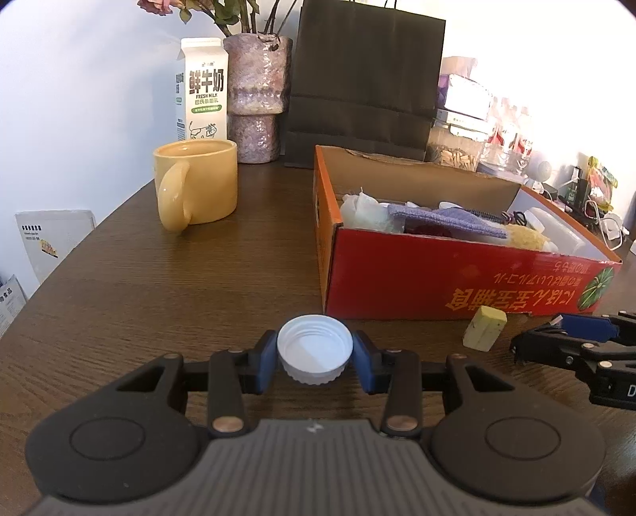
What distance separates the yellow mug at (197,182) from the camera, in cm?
Somewhere near 27.1 cm.
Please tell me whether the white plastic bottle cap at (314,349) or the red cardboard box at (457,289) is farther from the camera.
The red cardboard box, it's more distant.
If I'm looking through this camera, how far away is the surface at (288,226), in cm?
I'd say 31.7 cm.
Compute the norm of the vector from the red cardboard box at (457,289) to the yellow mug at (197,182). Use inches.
~9.9 in
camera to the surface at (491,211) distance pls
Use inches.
Roughly 15.9 in.
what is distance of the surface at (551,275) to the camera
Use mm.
I'd say 187 mm.
